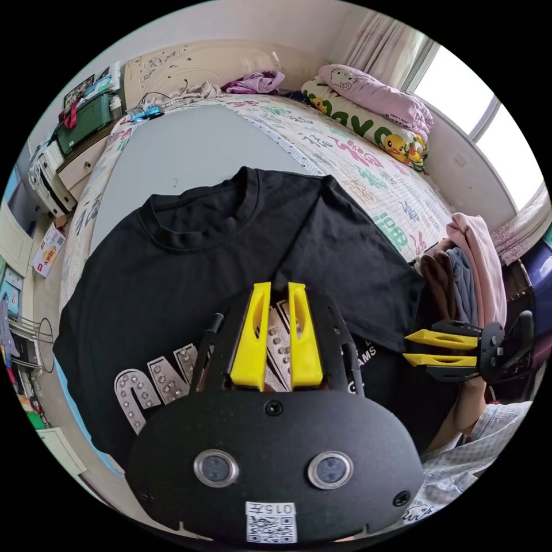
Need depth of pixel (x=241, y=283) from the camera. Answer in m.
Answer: 0.208 metres
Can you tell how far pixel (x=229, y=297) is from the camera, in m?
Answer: 0.199 metres
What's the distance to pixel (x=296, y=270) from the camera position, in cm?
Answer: 22.9 centimetres
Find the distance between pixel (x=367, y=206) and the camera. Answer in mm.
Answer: 360 millimetres
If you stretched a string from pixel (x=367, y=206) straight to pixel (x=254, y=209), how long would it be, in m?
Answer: 0.304 metres
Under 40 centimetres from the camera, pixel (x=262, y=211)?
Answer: yes
